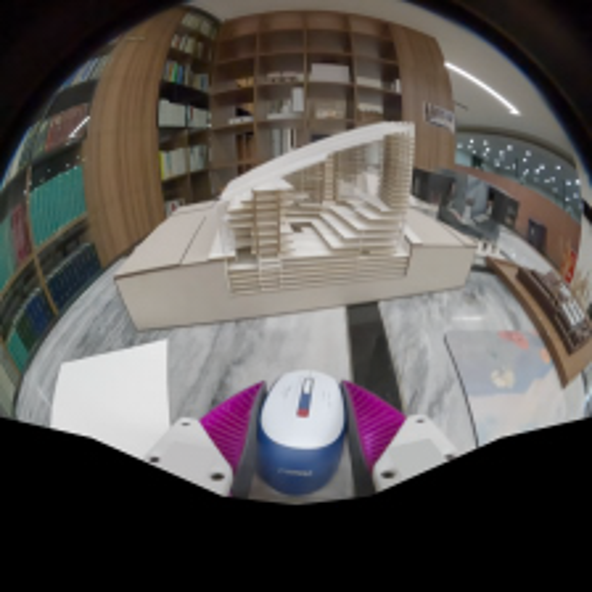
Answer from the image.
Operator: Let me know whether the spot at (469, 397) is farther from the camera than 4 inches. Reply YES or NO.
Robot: YES
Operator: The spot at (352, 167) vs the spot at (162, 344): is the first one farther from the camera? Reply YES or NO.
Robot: YES
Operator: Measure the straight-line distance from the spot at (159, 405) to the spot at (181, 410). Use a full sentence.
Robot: The distance of the spot at (159, 405) from the spot at (181, 410) is about 1.0 inches.
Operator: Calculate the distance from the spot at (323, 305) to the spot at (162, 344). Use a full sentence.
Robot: The distance from the spot at (323, 305) to the spot at (162, 344) is 8.3 inches.
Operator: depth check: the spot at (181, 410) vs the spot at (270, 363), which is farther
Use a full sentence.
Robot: From the camera's viewpoint, the farther of the spot at (181, 410) and the spot at (270, 363) is the spot at (270, 363).
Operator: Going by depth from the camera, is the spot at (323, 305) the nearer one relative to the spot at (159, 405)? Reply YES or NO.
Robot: NO
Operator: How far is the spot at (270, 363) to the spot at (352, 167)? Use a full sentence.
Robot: The estimated distance from the spot at (352, 167) to the spot at (270, 363) is 11.2 inches.
